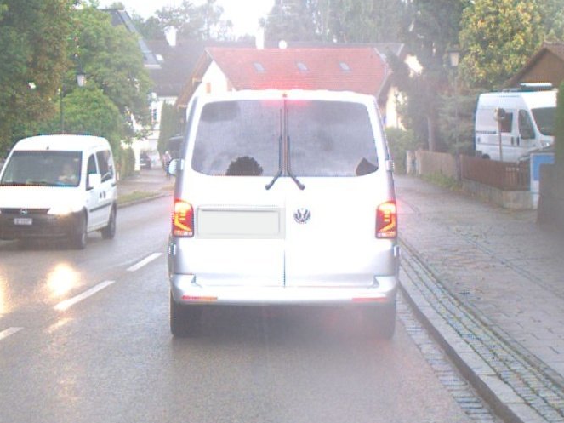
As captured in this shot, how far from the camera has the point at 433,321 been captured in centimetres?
1054

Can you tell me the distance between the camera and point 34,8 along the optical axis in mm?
35694

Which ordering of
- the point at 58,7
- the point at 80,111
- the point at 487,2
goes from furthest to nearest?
the point at 80,111
the point at 487,2
the point at 58,7

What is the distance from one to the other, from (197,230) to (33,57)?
3034 centimetres

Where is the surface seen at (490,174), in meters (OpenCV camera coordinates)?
(5.41, -0.91, 36.03)

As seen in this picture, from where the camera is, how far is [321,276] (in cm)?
1053

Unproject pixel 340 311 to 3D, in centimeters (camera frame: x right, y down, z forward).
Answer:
(44, 72, 1049)

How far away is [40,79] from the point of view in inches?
1526

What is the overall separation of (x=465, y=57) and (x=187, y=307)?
36.1 metres

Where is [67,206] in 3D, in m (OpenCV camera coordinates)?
(-3.41, -0.07, 21.67)

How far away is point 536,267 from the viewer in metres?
16.6

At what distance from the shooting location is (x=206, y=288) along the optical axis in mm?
10481

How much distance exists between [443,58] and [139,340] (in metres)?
38.8

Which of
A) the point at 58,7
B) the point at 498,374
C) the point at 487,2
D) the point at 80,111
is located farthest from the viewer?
the point at 80,111

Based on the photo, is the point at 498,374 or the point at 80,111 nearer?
the point at 498,374

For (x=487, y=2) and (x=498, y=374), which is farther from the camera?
(x=487, y=2)

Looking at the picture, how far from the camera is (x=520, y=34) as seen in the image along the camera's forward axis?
45491 mm

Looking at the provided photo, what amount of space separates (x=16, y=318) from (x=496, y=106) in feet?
93.6

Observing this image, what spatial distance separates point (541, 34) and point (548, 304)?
34016mm

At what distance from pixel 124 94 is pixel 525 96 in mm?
36523

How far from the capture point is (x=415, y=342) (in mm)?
10753

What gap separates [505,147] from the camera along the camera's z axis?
38855 mm
